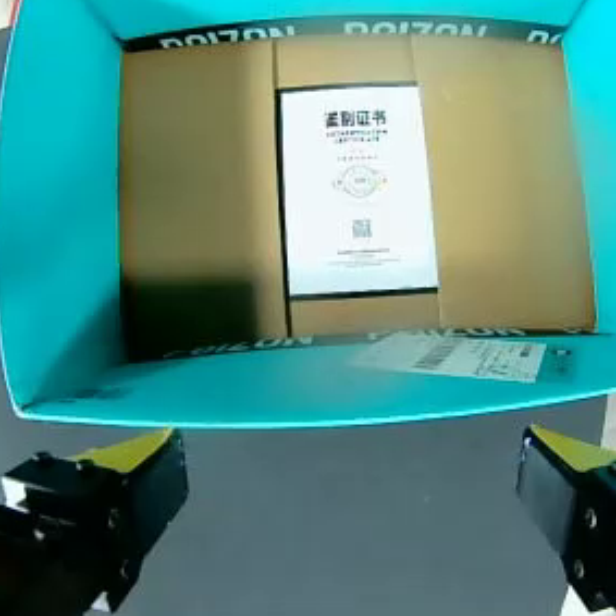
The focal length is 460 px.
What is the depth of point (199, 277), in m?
0.346
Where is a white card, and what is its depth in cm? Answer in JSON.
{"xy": [355, 190], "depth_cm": 34.8}
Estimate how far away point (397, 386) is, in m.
0.226
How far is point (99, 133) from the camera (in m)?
0.307
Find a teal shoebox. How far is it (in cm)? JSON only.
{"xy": [70, 194], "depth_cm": 26.8}
